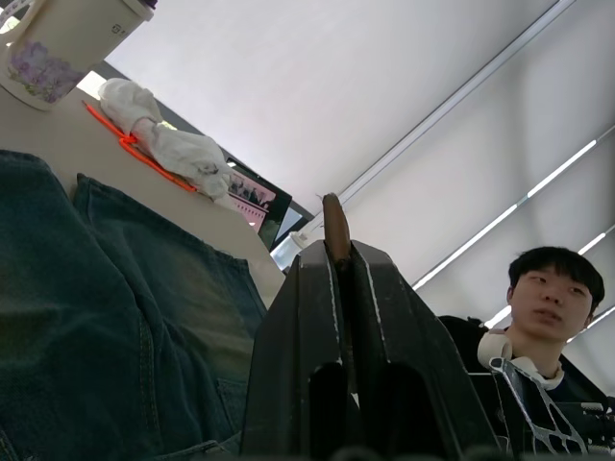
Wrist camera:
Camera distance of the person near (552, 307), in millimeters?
I'd say 880mm.
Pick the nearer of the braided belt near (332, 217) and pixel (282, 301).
Pretty sure it's pixel (282, 301).
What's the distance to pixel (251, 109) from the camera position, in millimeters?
It's about 1009mm away.
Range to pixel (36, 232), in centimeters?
Its depth is about 28.2cm.
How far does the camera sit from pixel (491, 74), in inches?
52.9in, roughly.
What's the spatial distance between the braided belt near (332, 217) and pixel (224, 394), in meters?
0.278m
